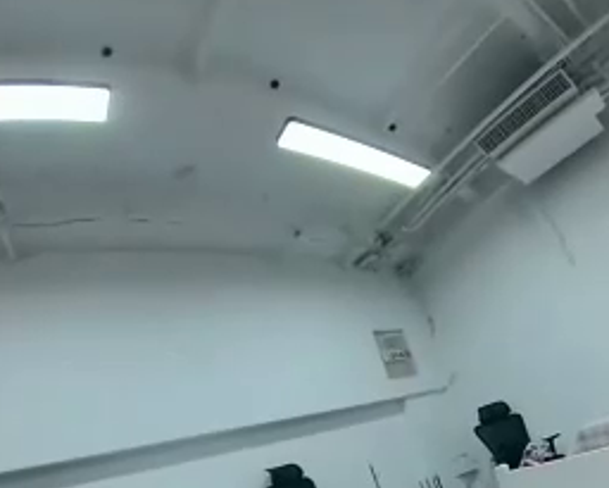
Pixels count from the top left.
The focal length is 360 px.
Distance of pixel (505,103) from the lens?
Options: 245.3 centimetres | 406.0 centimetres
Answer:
245.3 centimetres
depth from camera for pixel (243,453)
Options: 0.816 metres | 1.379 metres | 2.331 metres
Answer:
2.331 metres
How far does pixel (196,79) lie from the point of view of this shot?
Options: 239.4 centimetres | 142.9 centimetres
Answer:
239.4 centimetres
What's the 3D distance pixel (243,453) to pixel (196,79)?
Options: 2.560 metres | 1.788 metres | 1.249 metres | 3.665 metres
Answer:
2.560 metres
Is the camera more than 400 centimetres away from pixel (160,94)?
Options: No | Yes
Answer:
No
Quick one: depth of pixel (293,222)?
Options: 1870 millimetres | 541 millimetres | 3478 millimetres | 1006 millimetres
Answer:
3478 millimetres
